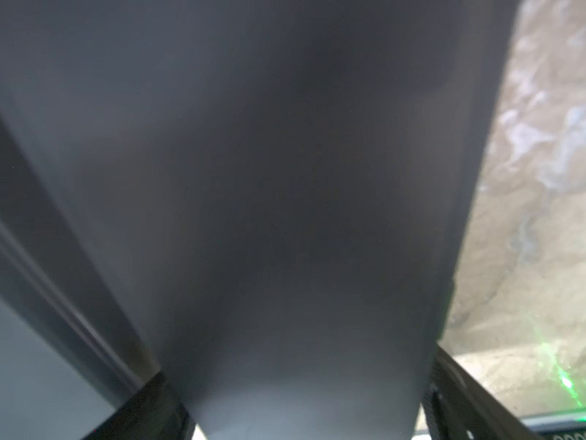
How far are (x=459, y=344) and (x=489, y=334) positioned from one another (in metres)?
0.011

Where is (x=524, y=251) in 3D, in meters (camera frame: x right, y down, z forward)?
(0.067, 0.008, 0.066)

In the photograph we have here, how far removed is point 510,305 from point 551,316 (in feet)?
0.052

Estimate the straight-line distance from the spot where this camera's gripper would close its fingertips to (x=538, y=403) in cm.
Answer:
10.4

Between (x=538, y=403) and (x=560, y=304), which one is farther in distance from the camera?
(x=538, y=403)

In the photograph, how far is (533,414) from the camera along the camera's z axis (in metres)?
0.105

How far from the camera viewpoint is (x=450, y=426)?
76 millimetres

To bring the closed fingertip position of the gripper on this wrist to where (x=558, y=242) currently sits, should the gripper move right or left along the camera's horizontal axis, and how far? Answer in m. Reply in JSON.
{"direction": "right", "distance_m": 0.066}

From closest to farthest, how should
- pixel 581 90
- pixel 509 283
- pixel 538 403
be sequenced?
1. pixel 581 90
2. pixel 509 283
3. pixel 538 403

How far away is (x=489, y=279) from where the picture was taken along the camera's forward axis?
0.237 feet

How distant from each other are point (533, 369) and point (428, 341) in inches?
2.61

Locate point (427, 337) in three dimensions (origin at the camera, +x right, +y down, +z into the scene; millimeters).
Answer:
(38, 31, 67)

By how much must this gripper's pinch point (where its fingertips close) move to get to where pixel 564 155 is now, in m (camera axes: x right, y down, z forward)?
(0.056, -0.064, -0.042)

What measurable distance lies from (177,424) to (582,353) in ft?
0.475

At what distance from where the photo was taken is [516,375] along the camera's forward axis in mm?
93

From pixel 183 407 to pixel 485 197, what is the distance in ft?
0.354

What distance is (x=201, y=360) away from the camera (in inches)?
2.66

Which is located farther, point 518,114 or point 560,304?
point 560,304

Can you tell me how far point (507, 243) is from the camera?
6.5cm

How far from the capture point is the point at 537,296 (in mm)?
73

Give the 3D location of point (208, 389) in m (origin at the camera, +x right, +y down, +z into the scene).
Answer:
(-0.023, 0.045, 0.072)

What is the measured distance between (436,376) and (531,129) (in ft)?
0.239

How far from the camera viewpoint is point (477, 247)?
0.067m

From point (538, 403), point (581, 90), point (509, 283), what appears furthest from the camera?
point (538, 403)

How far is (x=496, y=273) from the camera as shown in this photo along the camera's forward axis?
0.232 ft

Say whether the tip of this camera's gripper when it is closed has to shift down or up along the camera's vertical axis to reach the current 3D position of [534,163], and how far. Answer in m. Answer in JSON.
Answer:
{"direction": "up", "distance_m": 0.063}

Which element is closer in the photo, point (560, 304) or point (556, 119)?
point (556, 119)
